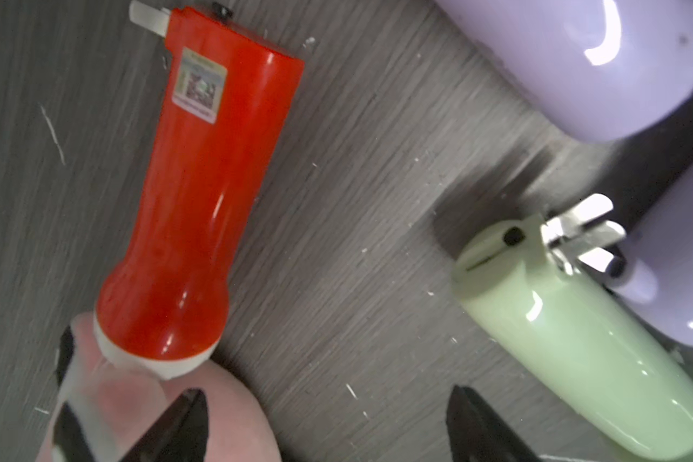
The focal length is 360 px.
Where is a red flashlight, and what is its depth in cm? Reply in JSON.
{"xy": [162, 306], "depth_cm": 12.3}
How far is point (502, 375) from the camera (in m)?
0.163
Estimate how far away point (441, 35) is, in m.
0.112
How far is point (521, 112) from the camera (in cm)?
11.8
